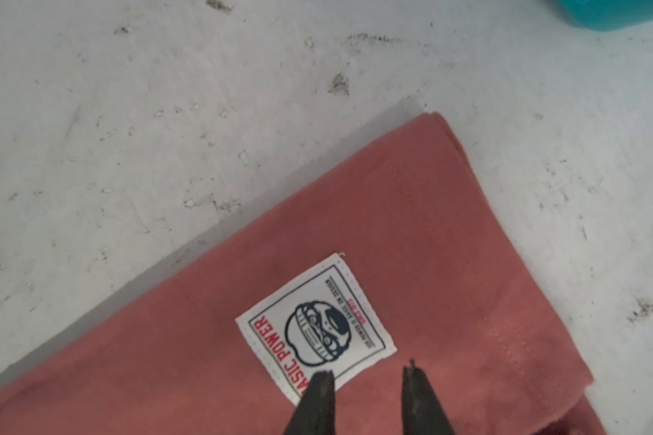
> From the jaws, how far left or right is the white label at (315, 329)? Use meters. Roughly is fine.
0.02 m to the left
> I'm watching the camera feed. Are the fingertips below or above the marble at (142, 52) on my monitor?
below
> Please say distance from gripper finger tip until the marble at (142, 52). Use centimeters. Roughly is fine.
14 cm
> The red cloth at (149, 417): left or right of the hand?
left
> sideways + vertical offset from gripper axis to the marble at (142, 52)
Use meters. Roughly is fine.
0.09 m to the left / 0.07 m up
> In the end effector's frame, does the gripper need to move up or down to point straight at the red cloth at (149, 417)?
down
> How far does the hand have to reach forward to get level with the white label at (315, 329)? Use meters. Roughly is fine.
0.03 m
